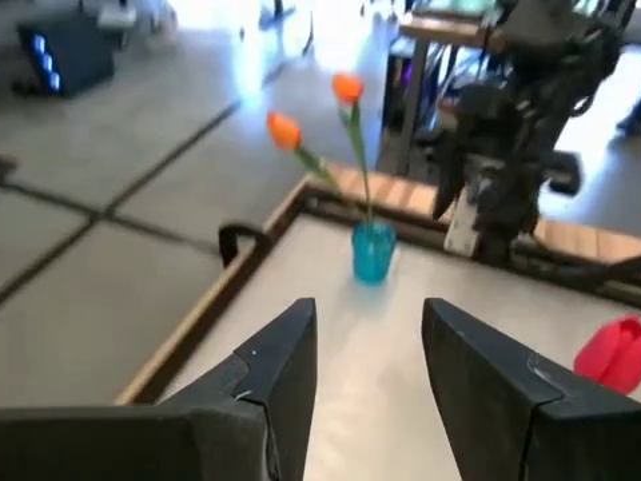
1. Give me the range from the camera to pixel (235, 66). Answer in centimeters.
362.1 cm
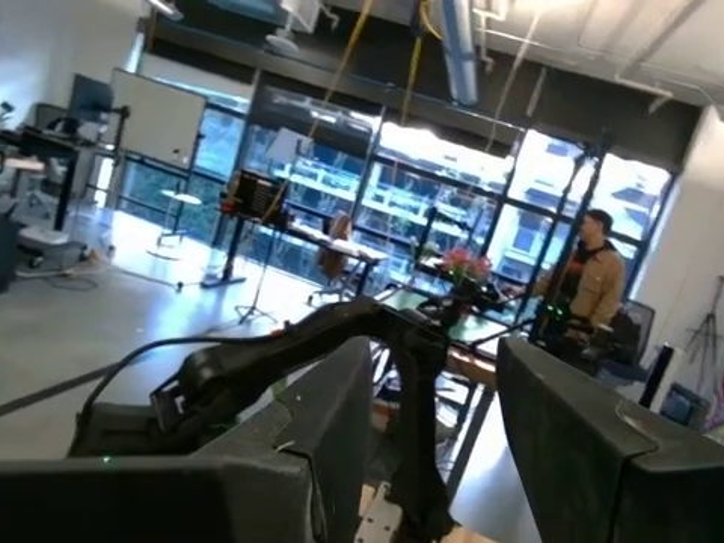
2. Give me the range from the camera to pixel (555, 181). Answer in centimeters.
498.4 cm
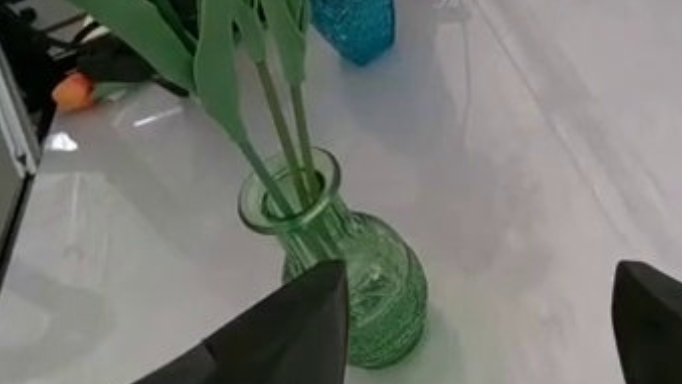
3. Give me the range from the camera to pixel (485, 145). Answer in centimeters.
46.0 cm
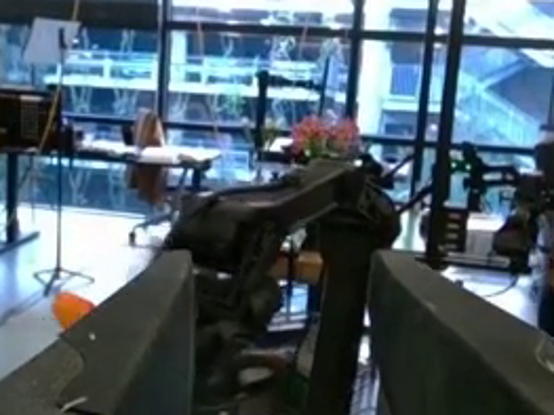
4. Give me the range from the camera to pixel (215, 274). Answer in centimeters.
50.4 cm
